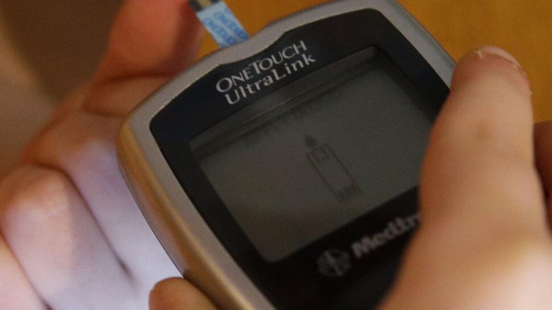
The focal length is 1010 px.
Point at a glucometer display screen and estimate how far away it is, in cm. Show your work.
Position in the image: (318, 152)
Edge pixels: (226, 203), (420, 96)
Apparent span = sqrt((420 - 226)^2 + (203 - 96)^2) = 222 px
Actual span ≈ 4.1 cm
Depth = focal length * actual span / apparent span = 1010 * 4.1 / 222 = 18.7 cm
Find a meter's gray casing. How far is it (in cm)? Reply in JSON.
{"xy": [169, 191], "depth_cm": 17.8}
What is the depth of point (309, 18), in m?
0.201
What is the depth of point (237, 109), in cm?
19.1
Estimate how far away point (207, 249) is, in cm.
17.2
